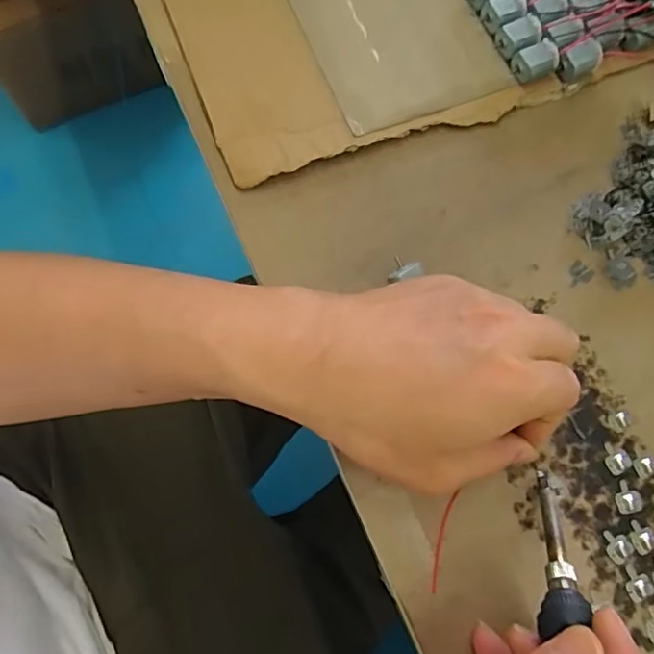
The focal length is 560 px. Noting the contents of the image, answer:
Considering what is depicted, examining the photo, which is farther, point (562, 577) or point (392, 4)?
point (392, 4)

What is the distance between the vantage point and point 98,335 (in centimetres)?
24.4

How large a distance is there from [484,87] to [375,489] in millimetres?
241

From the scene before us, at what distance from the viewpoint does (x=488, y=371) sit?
0.707 ft

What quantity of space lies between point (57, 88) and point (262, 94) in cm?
95.5

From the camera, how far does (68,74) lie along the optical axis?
106.1cm

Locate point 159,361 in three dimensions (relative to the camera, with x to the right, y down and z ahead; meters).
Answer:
(-0.073, 0.015, 0.241)

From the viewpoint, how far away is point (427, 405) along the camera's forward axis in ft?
0.71

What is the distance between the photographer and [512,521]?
10.85 inches

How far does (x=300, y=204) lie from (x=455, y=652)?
24.2 cm

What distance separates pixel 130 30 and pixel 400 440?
1.05 metres

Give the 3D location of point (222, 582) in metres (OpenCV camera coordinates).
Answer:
(-0.079, 0.193, 0.419)

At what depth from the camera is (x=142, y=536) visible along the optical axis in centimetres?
39.6

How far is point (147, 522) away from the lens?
0.40 m

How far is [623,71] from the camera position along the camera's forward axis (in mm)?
341

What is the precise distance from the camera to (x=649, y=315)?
30.6cm

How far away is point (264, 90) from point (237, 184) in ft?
0.21

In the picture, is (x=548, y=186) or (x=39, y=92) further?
(x=39, y=92)

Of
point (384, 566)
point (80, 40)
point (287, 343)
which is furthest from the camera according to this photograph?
point (80, 40)

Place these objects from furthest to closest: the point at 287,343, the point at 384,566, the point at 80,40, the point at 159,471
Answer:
1. the point at 80,40
2. the point at 159,471
3. the point at 384,566
4. the point at 287,343

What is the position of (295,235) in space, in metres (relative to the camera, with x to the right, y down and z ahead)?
(-0.018, -0.052, 0.317)

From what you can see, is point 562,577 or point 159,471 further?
point 159,471

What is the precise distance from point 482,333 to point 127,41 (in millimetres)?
1043
